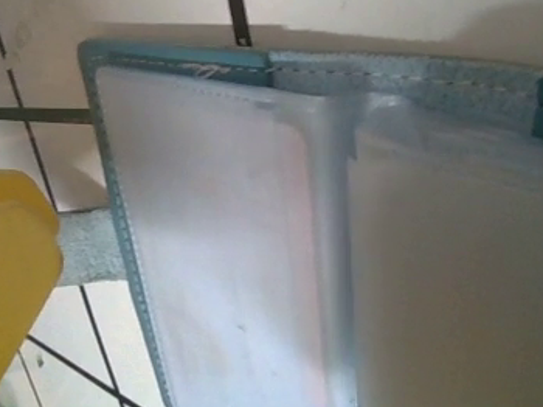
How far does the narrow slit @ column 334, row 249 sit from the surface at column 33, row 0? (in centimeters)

Approximately 10.2 centimetres.

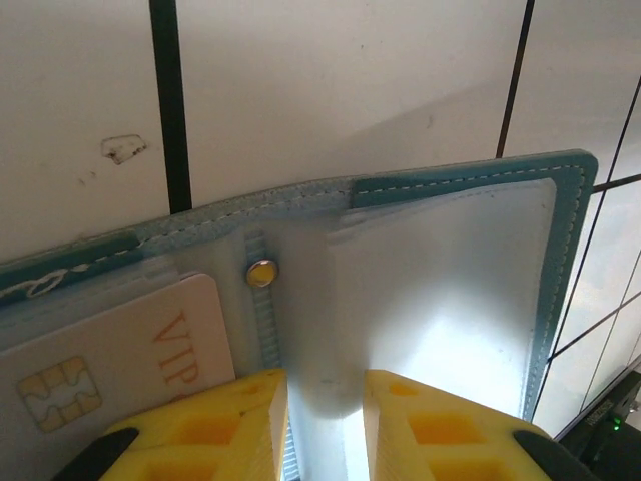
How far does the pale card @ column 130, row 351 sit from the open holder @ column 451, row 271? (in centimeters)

Approximately 7.1 centimetres.

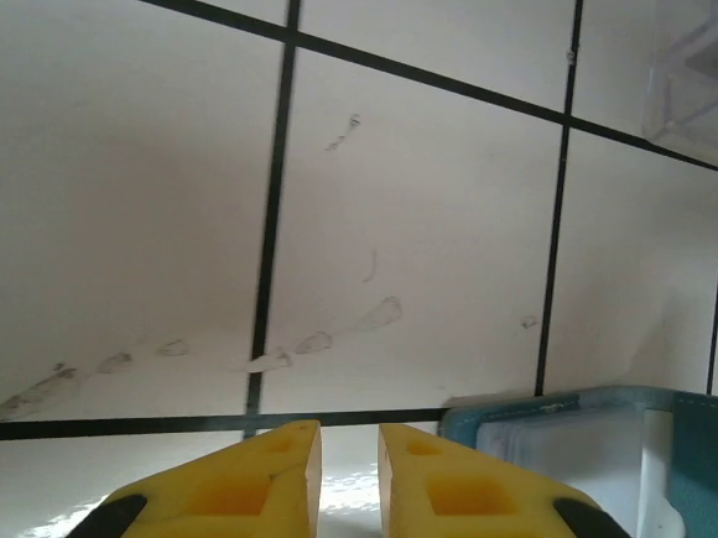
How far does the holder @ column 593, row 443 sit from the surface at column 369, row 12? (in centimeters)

Approximately 15.3 centimetres.

